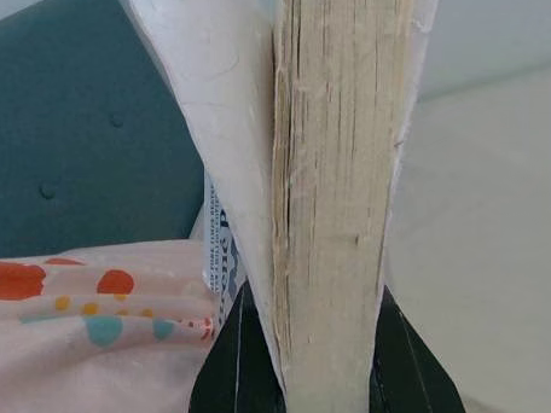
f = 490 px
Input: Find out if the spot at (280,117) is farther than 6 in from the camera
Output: No.
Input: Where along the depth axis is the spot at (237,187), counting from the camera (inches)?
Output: About 2.8 in.
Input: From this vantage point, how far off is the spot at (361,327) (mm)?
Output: About 68 mm.
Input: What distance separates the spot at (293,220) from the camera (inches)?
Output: About 2.7 in.
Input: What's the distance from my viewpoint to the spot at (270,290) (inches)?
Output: About 2.7 in.
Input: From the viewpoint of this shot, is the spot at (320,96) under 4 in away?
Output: Yes.
